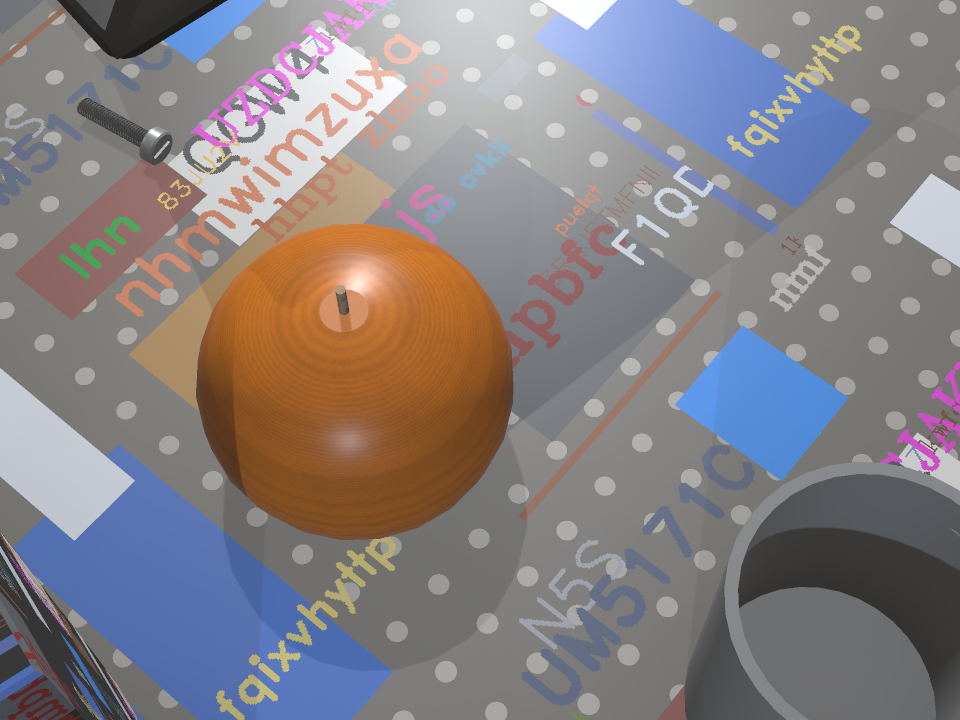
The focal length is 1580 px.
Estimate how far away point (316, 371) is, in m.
0.380
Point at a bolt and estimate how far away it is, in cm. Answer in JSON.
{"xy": [146, 140], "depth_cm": 48.9}
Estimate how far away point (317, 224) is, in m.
0.487
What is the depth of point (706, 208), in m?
0.489
